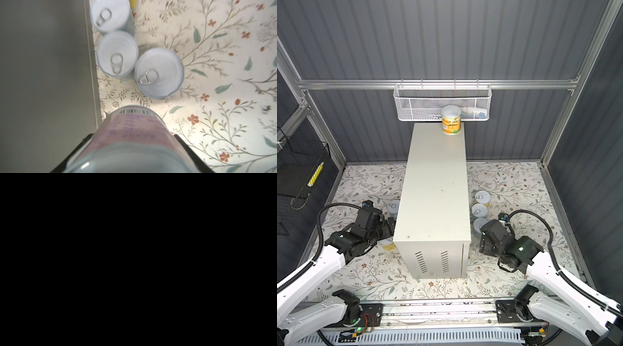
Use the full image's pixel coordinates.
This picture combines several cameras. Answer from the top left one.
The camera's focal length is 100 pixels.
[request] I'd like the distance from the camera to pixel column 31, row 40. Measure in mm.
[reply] 103 millimeters
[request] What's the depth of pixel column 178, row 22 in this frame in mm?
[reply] 211 millimeters
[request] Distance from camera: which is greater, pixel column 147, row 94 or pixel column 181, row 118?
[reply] pixel column 181, row 118
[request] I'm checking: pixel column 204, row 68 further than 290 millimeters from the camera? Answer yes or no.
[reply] no
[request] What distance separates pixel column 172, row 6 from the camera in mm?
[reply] 214 millimeters
